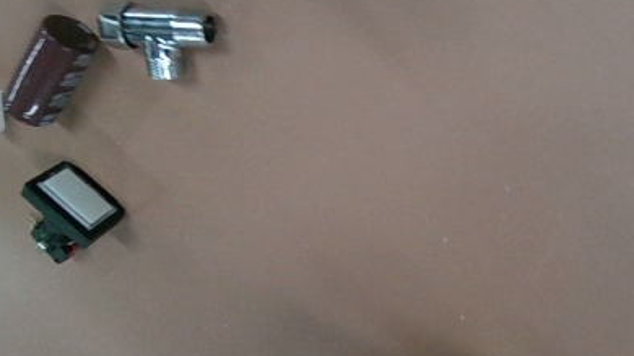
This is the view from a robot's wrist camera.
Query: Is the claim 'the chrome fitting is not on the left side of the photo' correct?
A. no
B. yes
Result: A
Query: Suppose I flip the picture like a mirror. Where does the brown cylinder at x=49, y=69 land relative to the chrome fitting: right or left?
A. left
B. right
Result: B
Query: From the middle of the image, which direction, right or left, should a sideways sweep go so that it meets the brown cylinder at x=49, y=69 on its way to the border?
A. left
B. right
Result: A
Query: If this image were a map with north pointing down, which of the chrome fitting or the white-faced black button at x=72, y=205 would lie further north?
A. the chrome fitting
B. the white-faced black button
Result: B
